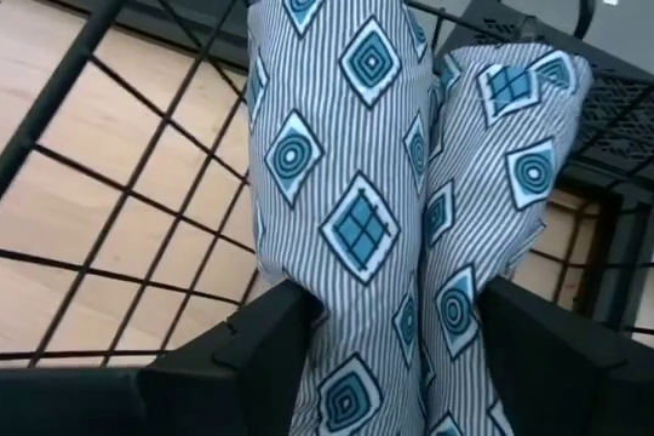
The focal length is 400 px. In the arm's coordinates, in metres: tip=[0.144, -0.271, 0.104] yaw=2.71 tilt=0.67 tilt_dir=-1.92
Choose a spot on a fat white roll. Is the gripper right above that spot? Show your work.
Fat white roll: pixel (350, 182)
Spot straight below the gripper: (388, 287)
Offset right in the picture: about -0.009 m
Offset up in the picture: about 0.021 m
Picture right, in the arm's axes = (cos(yaw), sin(yaw)) = (cos(2.71), sin(2.71)) = (-0.908, 0.418)
Picture up, in the arm's axes = (-sin(yaw), cos(yaw)) = (-0.418, -0.908)
Move = offset right * picture right + offset up * picture up = -0.009 * (-0.908, 0.418) + 0.021 * (-0.418, -0.908) = (-0.001, -0.023) m
Target = tip + move = (0.144, -0.271) + (-0.001, -0.023) = (0.143, -0.294) m
Length of the move = sqrt((-0.001)^2 + (-0.023)^2) = 0.023 m
Lined up (within 0.02 m)? 0.023 >= 0.02, so no
